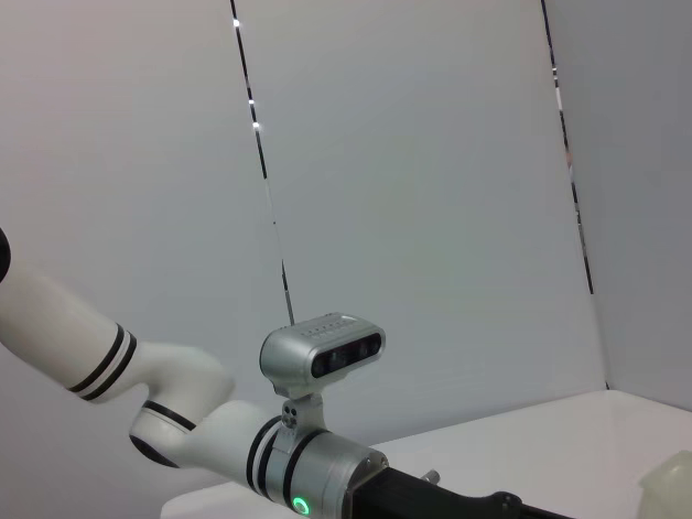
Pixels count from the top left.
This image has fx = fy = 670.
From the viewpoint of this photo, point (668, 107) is 71 cm away.
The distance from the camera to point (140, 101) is 82 cm.
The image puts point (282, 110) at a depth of 85 cm.
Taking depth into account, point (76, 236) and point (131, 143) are 13 cm apart.
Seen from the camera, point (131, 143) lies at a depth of 82 cm.
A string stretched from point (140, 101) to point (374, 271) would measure 36 cm.
